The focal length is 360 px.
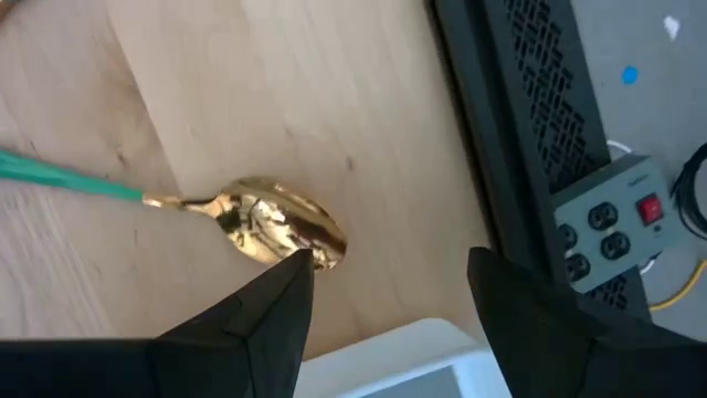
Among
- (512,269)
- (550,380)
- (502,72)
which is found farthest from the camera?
(502,72)

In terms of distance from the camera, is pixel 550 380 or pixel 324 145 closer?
pixel 550 380

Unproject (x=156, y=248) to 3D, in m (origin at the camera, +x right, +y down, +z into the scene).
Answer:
(-0.076, 0.018, 0.137)

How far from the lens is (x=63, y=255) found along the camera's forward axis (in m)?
0.136

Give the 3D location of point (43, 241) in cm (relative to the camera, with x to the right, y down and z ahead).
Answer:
(-11.8, 1.5, 13.5)

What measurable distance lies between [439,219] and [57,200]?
14.4 cm

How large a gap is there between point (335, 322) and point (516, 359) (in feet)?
0.261

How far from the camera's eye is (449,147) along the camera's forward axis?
0.445 feet

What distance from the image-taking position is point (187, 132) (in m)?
0.132

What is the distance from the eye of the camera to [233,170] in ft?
0.439

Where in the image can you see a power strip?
(613,226)

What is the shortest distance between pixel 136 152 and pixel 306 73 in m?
0.069

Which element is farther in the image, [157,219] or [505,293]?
[157,219]

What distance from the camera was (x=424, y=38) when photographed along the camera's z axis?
130mm

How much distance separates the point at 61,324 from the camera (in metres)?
0.139

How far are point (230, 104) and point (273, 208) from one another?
0.138 ft

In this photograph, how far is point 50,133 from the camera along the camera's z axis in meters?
0.130

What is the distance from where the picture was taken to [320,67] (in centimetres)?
13.0
